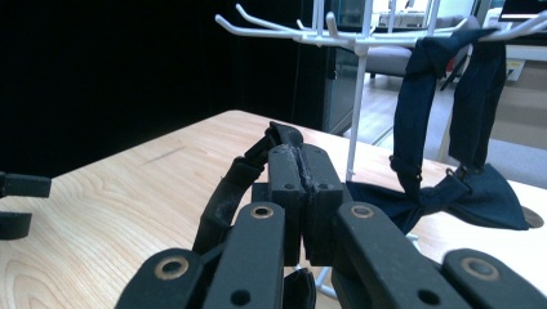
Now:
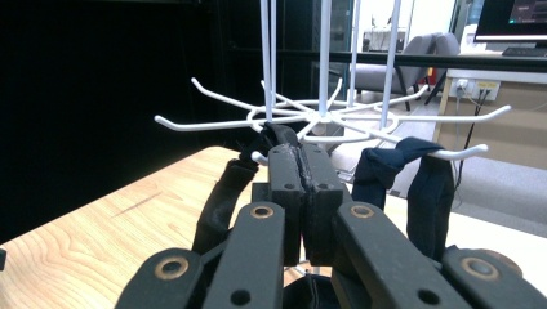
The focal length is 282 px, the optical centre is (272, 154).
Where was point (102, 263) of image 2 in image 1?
[135, 201]
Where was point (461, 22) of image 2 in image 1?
[484, 5]
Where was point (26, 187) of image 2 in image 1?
[50, 149]
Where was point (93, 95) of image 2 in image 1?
[113, 63]
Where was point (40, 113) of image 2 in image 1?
[63, 77]
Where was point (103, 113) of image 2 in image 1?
[122, 81]
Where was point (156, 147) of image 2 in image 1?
[172, 118]
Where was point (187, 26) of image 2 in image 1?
out of view
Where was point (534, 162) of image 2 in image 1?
out of view
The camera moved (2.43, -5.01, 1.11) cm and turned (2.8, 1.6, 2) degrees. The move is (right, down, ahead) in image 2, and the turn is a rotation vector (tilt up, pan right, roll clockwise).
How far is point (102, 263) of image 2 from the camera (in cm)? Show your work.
In image 1: (135, 201)
Lens distortion: small
Corrected for the turn = (135, 201) rotated by (-2.8, -1.6, -2) degrees = (126, 221)
Shift in y = 221 - 263 = -42 px
Pixels from centre = 221 - 154 = 67 px
Depth = (focal length * move down - pixels from centre * move ahead) / shift = (282 * (-5.01) - 67 * 1.11) / (-42) = (-1412.82 - 74.37) / (-42) = -1487.19 / (-42) = 35.4 cm
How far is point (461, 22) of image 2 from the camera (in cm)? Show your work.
In image 1: (484, 5)
Lens distortion: small
Corrected for the turn = (484, 5) rotated by (-2.8, -1.6, -2) degrees = (462, 18)
Shift in y = 18 - 22 = -4 px, too small to triangulate
Depth ~ 337.0 cm
